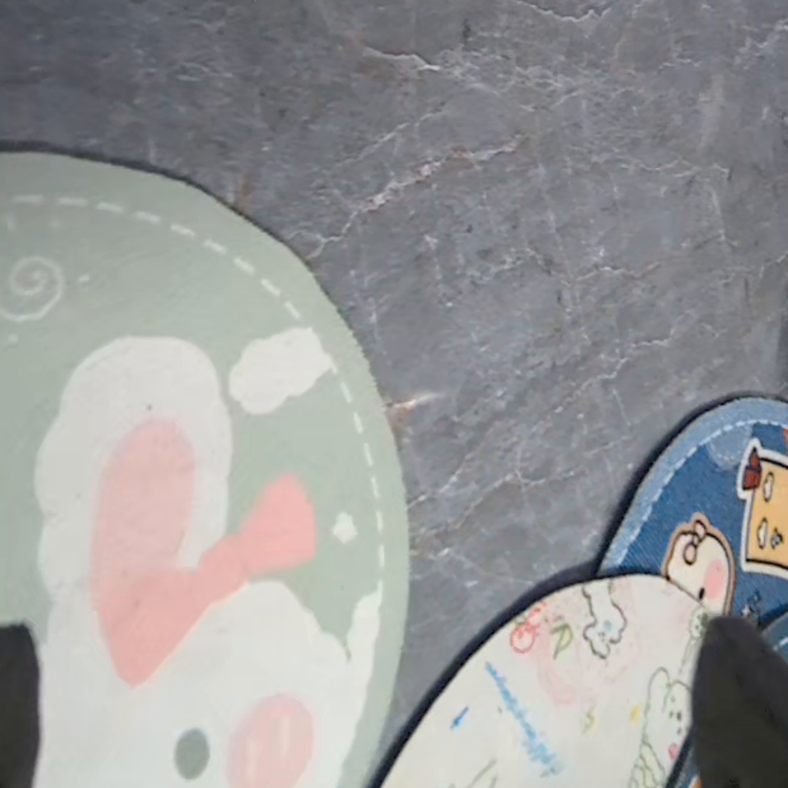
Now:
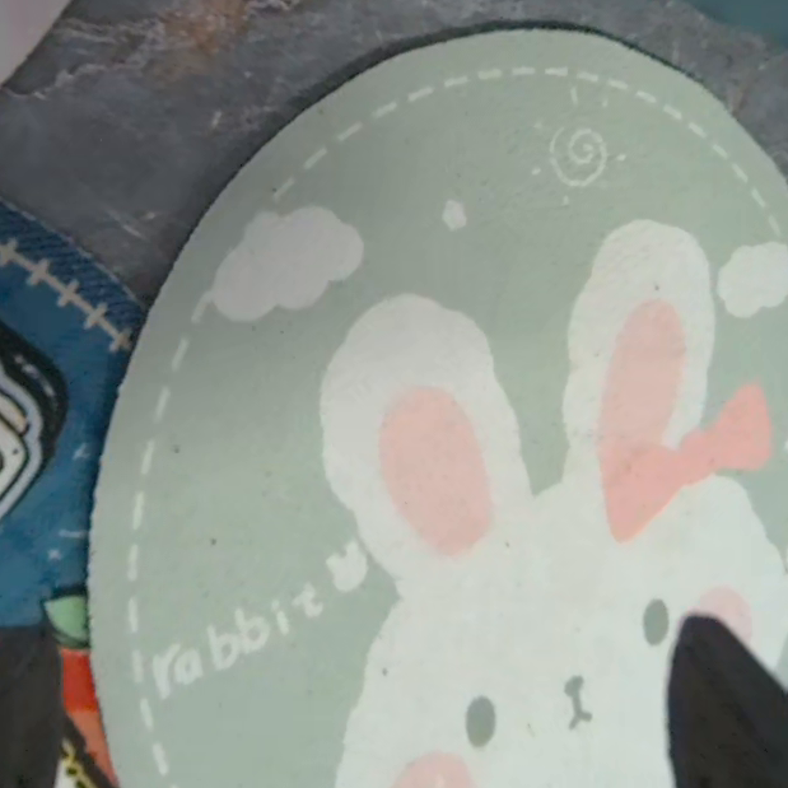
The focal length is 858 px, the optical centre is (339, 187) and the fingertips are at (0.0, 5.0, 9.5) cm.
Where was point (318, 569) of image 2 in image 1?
out of view
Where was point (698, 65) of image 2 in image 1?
[183, 160]
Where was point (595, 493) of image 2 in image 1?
[94, 642]
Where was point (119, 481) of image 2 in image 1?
out of view
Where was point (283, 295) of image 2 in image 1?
out of view
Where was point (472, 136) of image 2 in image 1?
out of view
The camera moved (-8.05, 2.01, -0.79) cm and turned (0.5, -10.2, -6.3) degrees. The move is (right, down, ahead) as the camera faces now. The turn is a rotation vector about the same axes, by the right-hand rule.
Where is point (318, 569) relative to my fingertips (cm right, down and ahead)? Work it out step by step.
In image 1: out of view, so can't triangulate
Depth by eye ≈ 15.7 cm
Right of the camera ≈ -0.4 cm
Down from the camera ≈ 6.6 cm
Offset = (right, down, depth) - fingertips = (-0.4, 6.6, 15.7) - (0.0, 5.0, 9.5) = (-0.4, 1.6, 6.2) cm
Would closing now pinch that exact spot? no
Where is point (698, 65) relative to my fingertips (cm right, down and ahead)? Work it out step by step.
In image 1: (183, 160)
Lens distortion: small
With the camera's turn undone = (183, 160) rotated by (-0.5, 10.2, 6.3) degrees = (341, 160)
Shift in x = 341 - 698 = -357 px
Pixels from centre = 341 - 339 = 2 px
Depth = (focal length * move right - pixels from centre * move ahead) / shift = (858 * (-8.05) - 2 * (-0.79)) / (-357) = (-6906.9 - (-1.58)) / (-357) = -6905.32 / (-357) = 19.3 cm
Right of the camera ≈ 8.1 cm
Down from the camera ≈ -2.6 cm
Offset = (right, down, depth) - fingertips = (8.1, -2.6, 19.3) - (0.0, 5.0, 9.5) = (8.1, -7.6, 9.8) cm
Would closing now pinch that exact spot? no
